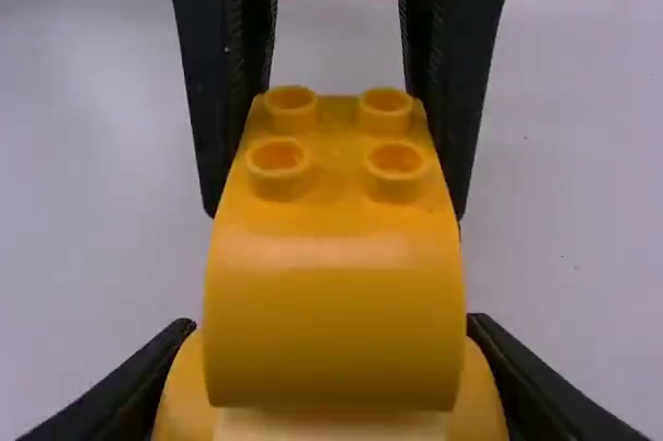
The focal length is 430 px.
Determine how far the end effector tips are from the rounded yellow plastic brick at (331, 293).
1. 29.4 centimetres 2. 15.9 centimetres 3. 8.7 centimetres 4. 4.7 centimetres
4
